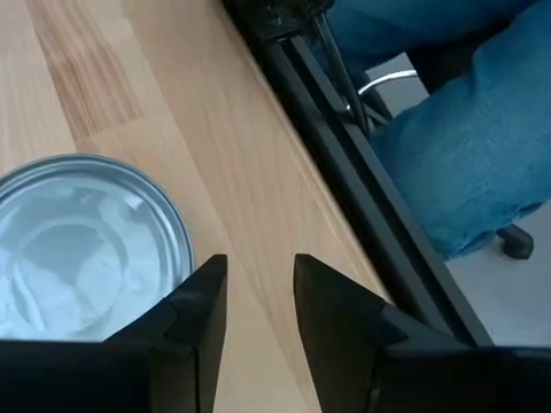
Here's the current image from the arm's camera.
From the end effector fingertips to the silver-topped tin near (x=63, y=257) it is 8.2 cm.
